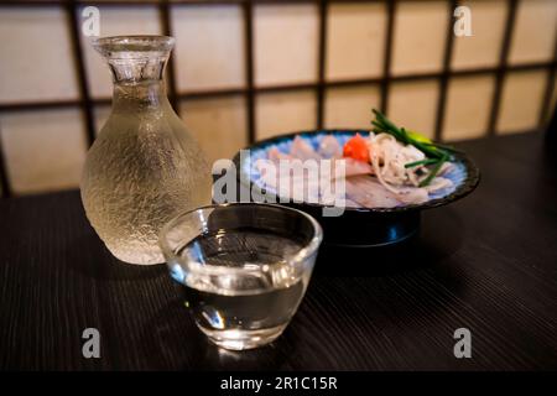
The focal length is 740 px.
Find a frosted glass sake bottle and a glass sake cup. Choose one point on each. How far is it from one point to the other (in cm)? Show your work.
Frosted glass sake bottle: at (140, 155), depth ≈ 46.5 cm
Glass sake cup: at (241, 269), depth ≈ 42.4 cm
Difference in the image plane ≈ 9.4 cm
Depth difference = 46.5 - 42.4 = 4.1 cm
Total distance = √(difference in the image plane² + depth difference²) = √(9.4² + 4.1²) = 10.3 cm
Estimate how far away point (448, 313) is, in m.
0.441
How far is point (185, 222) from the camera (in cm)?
44.8
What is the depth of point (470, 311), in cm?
44.3
